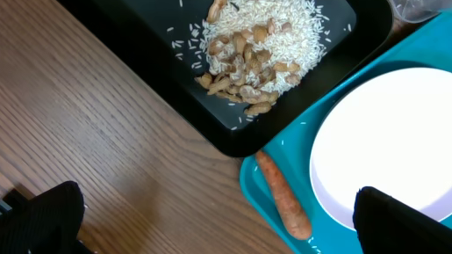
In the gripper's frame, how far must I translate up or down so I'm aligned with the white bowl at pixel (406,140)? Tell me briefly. The gripper should go 0.101 metres down.
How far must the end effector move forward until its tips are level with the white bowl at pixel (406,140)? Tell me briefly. Estimated 0.177 metres.
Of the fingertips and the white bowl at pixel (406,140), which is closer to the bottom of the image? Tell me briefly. The fingertips are nearer the bottom of the image than the white bowl at pixel (406,140).
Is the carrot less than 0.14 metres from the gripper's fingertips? No.
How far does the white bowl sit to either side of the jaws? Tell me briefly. Roughly 0.198 metres right for the white bowl.
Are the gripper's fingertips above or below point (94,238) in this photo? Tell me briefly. The gripper's fingertips appear above point (94,238) in the photo.
